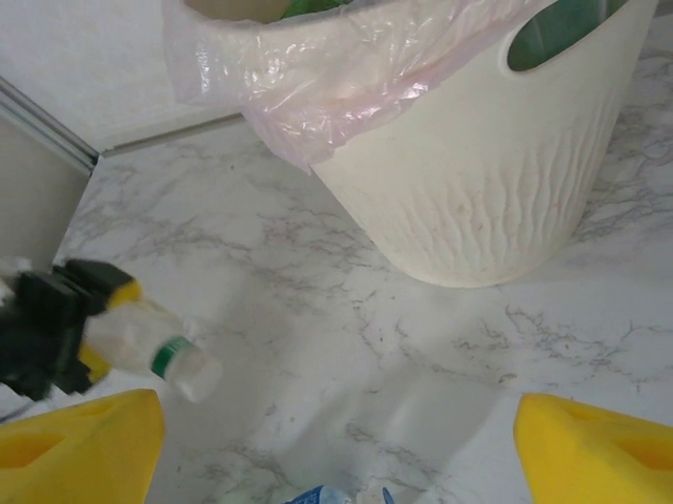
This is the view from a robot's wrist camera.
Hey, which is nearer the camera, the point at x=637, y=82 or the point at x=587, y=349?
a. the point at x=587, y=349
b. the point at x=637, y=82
a
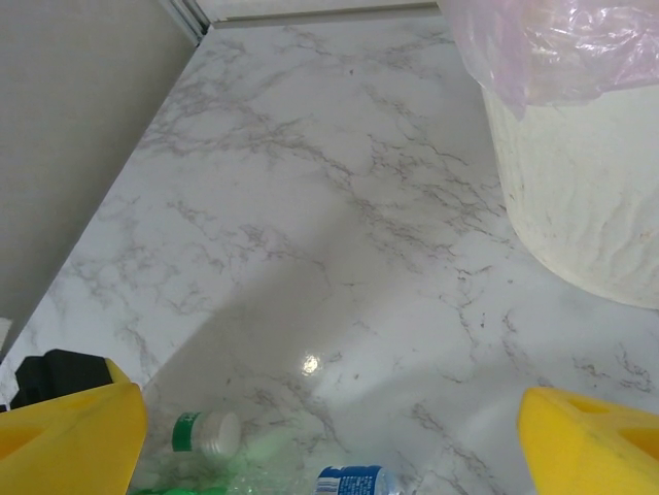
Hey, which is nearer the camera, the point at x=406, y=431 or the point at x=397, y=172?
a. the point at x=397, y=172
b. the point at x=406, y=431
b
